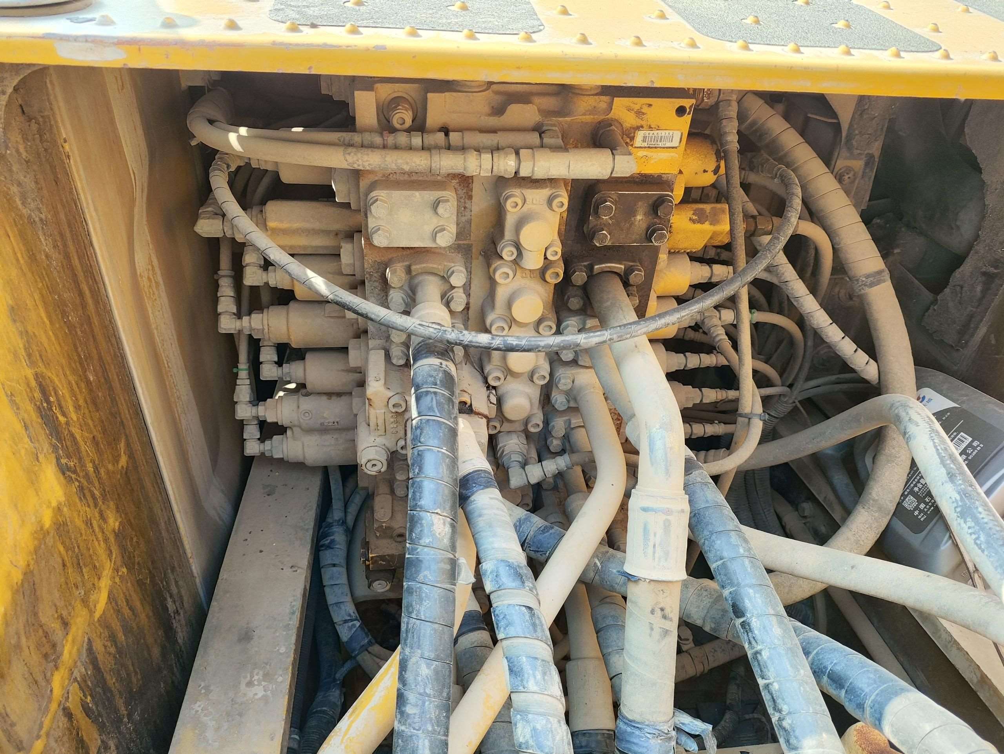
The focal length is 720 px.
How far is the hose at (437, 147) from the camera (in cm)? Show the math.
Opposite edges: (186, 119), (635, 161)
Actual span: about 37.1 cm
Span in the image = sqrt((635 - 186)^2 + (161 - 119)^2) = 451 px
Depth = focal length * actual span / span in the image = 720 * 37.1 / 451 = 59.2 cm
